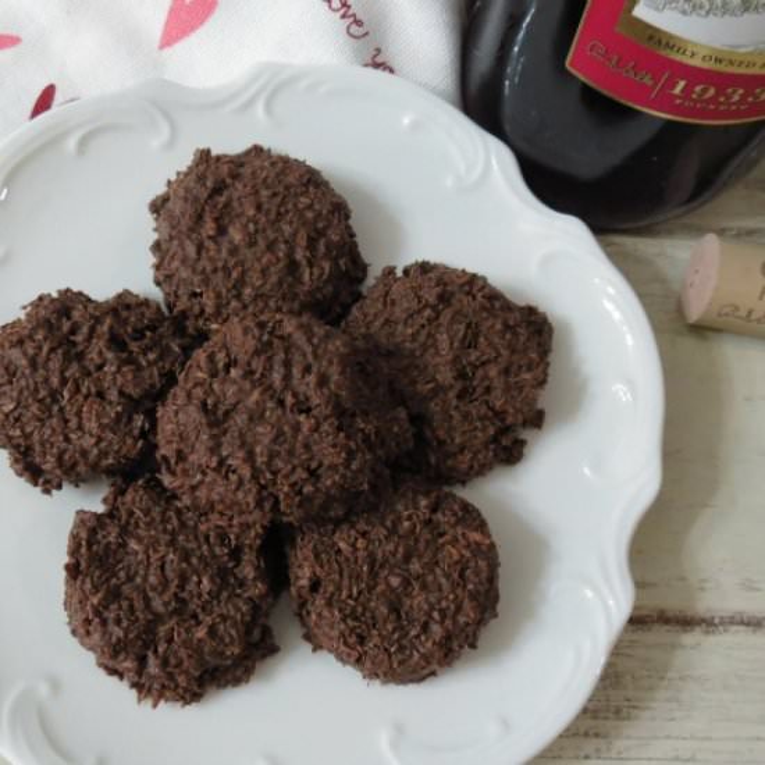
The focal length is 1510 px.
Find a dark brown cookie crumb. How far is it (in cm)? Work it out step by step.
Position in the image: (280, 420)
Edges: (157, 420), (405, 420)
Apparent size = 405 − 157 = 248 px
Real size ≈ 6.1 cm
Depth = focal length × real size ÷ apparent size = 1510 × 6.1 ÷ 248 = 37.1 cm
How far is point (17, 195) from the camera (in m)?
0.42
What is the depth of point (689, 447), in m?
0.45
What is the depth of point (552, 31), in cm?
40.3
